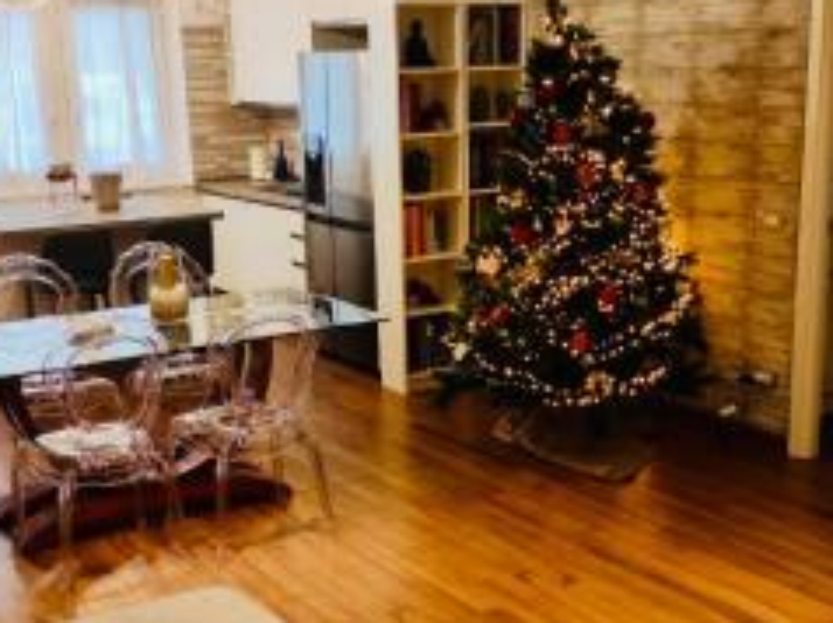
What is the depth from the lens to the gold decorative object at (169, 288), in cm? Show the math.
Opposite edges: (169, 252), (169, 326)
True span across the view ≈ 29.7 cm
Span in the image = 326 - 252 = 74 px
Focal length ≈ 1220 px
Depth = focal length · true span / span in the image = 1220 · 29.7 / 74 = 489.6 cm
